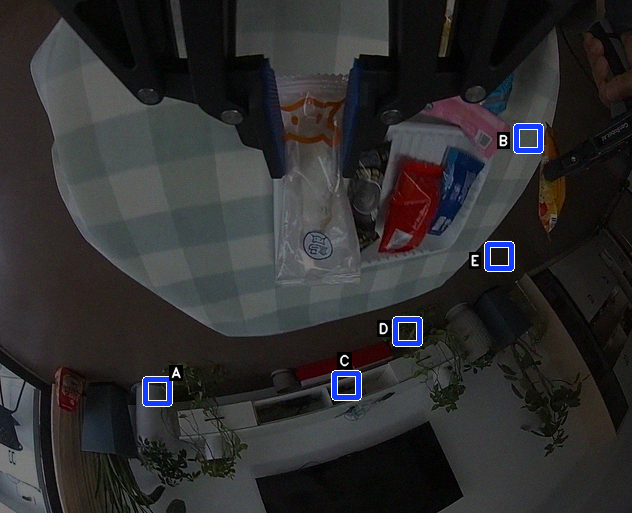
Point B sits 1.0 ft from the camera.
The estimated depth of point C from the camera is 6.2 ft.
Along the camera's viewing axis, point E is 5.9 ft out.
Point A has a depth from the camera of 5.1 ft.
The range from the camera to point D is 6.3 ft.
